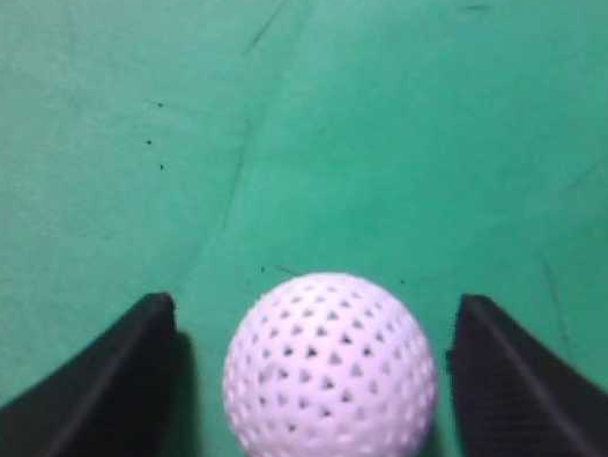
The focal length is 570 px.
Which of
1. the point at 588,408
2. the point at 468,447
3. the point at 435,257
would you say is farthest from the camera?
the point at 435,257

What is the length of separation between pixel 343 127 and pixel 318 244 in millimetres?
30

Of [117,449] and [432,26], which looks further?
[432,26]

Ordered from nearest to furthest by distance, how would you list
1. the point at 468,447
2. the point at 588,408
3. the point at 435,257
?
the point at 588,408 → the point at 468,447 → the point at 435,257

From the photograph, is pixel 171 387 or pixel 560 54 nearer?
pixel 171 387

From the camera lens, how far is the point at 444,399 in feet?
0.422

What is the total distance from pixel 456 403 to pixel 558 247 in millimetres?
46

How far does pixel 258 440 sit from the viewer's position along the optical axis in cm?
9.0

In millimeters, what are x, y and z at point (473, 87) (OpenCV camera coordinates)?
(43, -36, 142)

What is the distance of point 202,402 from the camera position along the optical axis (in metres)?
0.131

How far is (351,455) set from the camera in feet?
0.289

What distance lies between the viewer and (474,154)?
0.455 ft

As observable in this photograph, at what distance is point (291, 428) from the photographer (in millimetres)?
87

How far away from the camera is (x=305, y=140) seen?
140mm

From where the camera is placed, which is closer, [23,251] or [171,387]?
[171,387]

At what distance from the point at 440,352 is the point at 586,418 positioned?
0.053 metres

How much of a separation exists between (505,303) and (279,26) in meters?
0.089

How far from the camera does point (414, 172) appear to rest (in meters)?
0.138

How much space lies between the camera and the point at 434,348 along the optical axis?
0.131 m

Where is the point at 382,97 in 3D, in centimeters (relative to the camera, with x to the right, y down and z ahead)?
(2.0, -3.3, 14.2)

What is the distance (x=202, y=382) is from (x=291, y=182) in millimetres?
50

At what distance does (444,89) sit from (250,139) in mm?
51

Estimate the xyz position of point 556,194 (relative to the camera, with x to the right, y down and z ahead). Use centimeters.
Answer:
(6.1, -0.8, 13.7)
